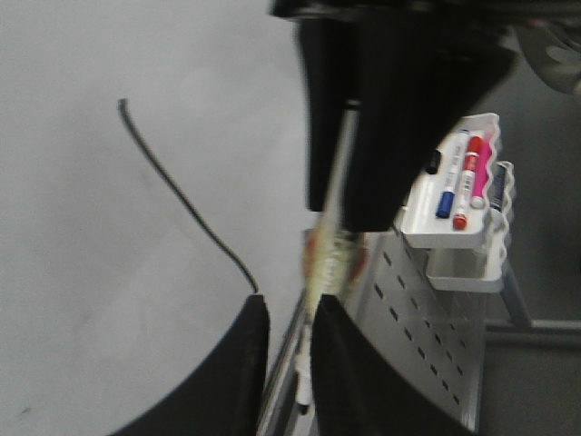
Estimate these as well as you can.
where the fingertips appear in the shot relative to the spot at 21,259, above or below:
below
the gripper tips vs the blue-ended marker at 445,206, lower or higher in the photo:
lower
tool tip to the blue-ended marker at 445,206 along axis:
37.9 centimetres
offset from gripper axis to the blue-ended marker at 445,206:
right: 18.2 centimetres; down: 11.5 centimetres
